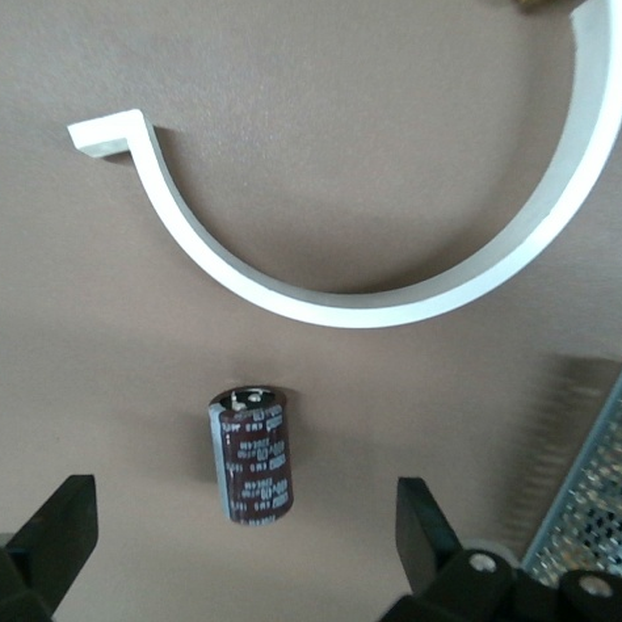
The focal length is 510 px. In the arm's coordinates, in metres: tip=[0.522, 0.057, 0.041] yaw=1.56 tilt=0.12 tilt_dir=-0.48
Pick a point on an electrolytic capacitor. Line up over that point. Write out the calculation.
Electrolytic capacitor: pixel (252, 456)
Going straight down, the gripper lands at: (254, 467)
Gap right in the picture: about -0.001 m
Gap up in the picture: about 0.004 m
Picture right, in the arm's axes = (cos(yaw), sin(yaw)) = (cos(1.56), sin(1.56)) = (0.011, 1.000)
Picture up, in the arm's axes = (-sin(yaw), cos(yaw)) = (-1.000, 0.011)
Move = gap right * picture right + gap up * picture up = -0.001 * (0.011, 1.000) + 0.004 * (-1.000, 0.011) = (-0.004, -0.001) m
New position = tip + move = (0.522, 0.057) + (-0.004, -0.001) = (0.518, 0.056) m
Length of the move = sqrt((-0.004)^2 + (-0.001)^2) = 0.004 m
Lined up before the move (within 0.02 m)? 0.004 < 0.02, so yes
